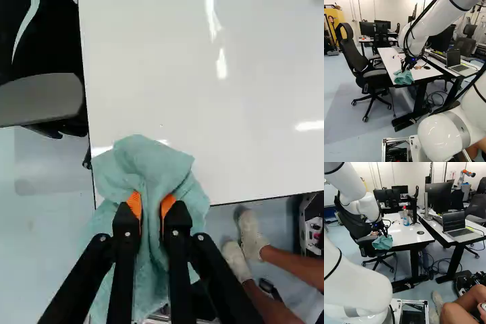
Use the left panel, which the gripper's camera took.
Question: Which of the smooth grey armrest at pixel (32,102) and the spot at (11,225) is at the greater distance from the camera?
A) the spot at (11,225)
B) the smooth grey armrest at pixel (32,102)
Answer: A

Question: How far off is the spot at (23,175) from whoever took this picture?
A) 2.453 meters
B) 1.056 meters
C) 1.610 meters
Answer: B

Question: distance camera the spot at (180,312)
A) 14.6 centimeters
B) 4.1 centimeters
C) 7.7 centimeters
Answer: C

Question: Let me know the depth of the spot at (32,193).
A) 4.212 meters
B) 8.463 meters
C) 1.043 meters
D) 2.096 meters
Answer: C

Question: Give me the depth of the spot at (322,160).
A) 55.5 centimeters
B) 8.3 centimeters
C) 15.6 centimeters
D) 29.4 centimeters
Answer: D

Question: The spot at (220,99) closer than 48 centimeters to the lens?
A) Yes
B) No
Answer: A

